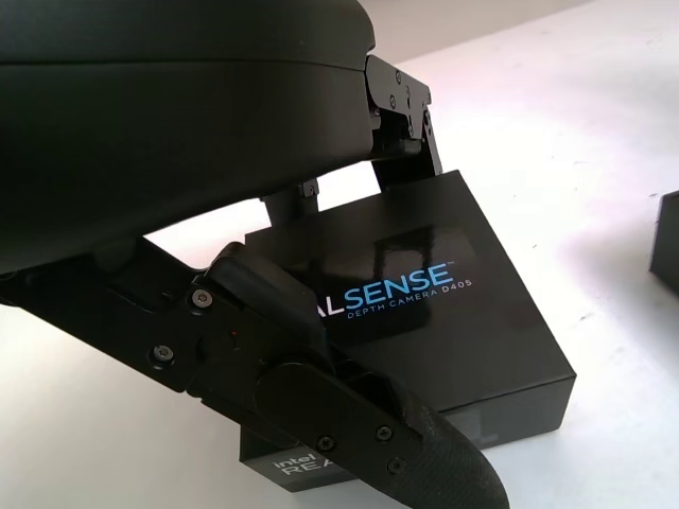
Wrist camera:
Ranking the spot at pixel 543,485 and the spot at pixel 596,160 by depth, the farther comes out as the spot at pixel 596,160.
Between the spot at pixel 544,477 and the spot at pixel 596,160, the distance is 18.9 cm.
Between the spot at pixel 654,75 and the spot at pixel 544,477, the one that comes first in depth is the spot at pixel 544,477.
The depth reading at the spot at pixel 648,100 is 27.1 cm.
